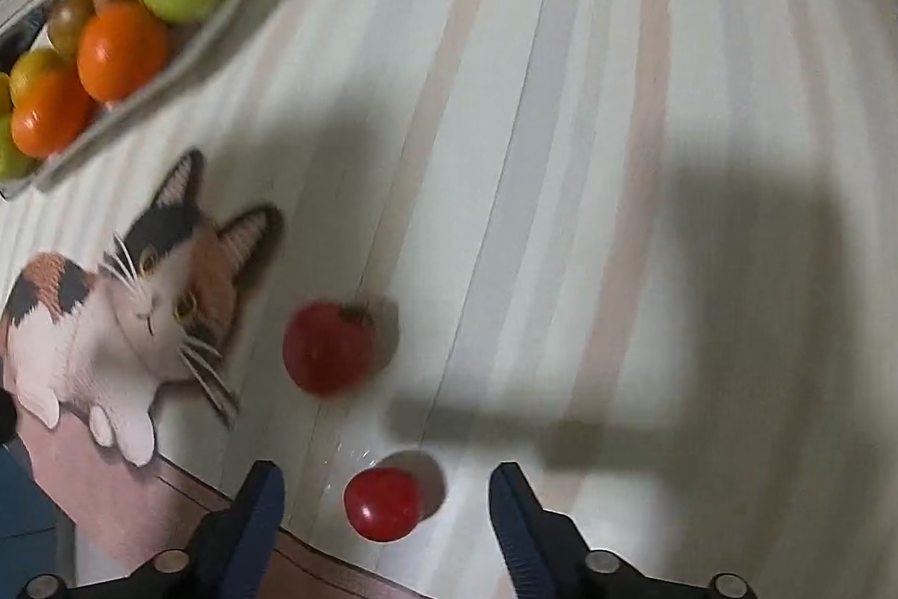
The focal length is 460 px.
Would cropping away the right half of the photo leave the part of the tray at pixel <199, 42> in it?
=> yes
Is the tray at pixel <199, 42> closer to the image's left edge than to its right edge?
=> yes
